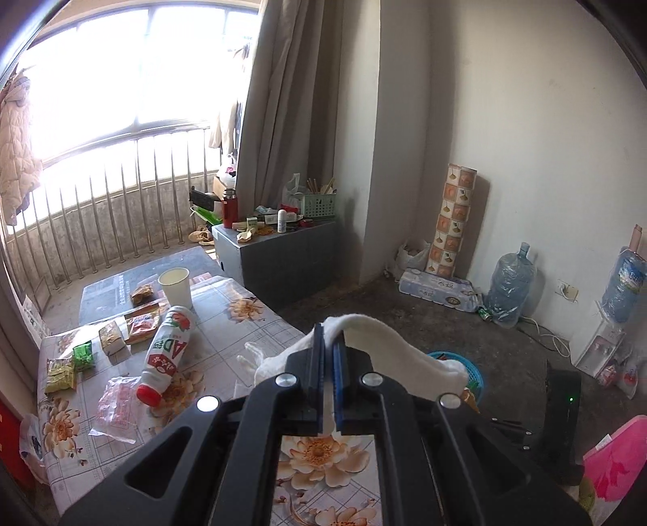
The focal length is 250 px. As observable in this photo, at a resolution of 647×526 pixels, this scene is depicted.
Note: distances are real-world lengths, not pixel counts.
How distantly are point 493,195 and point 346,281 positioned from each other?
109.8 cm

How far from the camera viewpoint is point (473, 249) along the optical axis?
1.44 metres

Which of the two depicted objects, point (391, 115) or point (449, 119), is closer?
point (391, 115)

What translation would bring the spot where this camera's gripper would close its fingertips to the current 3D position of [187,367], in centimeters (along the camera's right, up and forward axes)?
(-23.7, -13.1, 23.3)

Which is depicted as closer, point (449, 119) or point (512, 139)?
point (512, 139)

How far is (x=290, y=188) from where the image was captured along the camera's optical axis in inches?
49.19

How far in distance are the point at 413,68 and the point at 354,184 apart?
0.87 m

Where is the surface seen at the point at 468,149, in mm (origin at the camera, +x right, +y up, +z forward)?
(912, 772, 1238)

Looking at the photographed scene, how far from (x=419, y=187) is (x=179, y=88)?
2.08 meters

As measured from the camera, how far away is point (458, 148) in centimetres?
128.0

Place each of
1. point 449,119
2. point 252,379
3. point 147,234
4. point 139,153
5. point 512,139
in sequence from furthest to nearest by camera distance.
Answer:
point 147,234, point 139,153, point 449,119, point 512,139, point 252,379

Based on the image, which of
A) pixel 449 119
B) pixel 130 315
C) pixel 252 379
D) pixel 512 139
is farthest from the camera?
pixel 449 119

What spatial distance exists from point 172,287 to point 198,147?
6.017ft

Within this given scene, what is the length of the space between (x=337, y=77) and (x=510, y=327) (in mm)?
1771

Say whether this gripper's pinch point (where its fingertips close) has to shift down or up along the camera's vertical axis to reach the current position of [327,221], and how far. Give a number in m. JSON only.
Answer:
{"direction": "up", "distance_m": 0.297}

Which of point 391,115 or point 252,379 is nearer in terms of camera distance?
point 252,379

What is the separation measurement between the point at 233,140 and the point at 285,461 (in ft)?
6.00

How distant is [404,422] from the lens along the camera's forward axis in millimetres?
57

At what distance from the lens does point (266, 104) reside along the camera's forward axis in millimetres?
1019

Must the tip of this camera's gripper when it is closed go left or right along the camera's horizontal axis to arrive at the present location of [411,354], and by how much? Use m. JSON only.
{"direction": "right", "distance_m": 0.047}

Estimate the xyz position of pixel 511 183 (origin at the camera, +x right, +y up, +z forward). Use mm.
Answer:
(1131, 536, 1106)

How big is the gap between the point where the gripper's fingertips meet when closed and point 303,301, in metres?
1.21

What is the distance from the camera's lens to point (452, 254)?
1.37 metres

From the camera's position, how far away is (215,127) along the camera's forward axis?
152.1cm

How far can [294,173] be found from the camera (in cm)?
117.9

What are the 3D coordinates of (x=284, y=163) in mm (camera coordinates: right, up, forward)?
(-213, 587, 1243)

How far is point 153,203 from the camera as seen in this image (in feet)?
5.43
